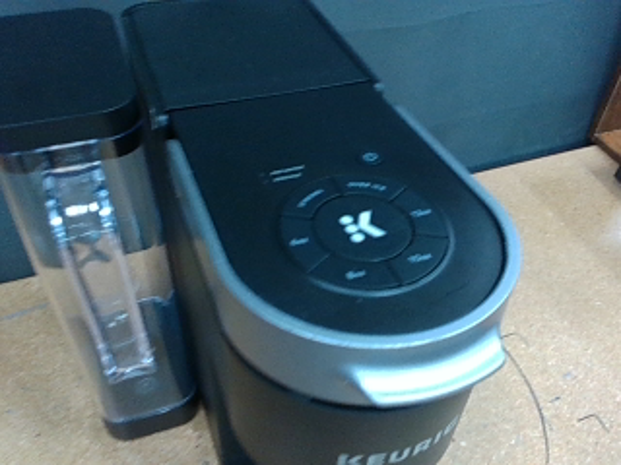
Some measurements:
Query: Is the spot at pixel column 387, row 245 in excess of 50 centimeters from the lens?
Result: no
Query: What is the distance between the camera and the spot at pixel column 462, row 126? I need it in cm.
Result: about 73.9 centimeters
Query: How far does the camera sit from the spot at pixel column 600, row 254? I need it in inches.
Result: about 26.1 inches
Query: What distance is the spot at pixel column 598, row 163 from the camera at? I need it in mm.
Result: about 783 millimeters
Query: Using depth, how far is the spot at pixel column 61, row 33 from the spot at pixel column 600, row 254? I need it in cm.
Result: about 57.7 centimeters
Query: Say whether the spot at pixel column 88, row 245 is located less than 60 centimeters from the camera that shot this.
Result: yes
